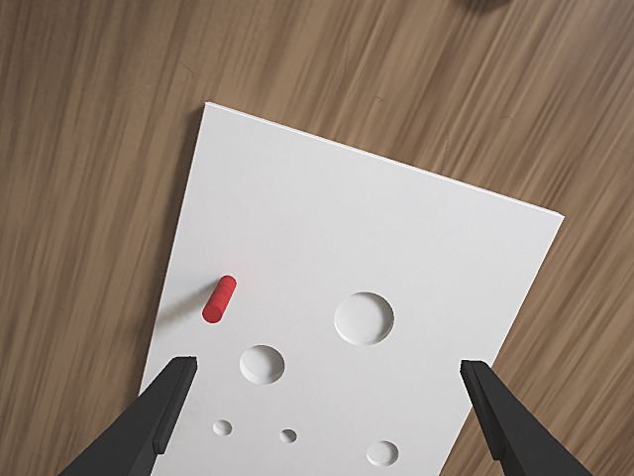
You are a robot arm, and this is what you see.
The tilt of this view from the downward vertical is 18 deg.
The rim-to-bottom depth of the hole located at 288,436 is 0.7 centimeters.
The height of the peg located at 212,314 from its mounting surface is 3.3 centimeters.
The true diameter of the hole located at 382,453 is 1.7 centimeters.
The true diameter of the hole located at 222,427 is 1.0 centimeters.
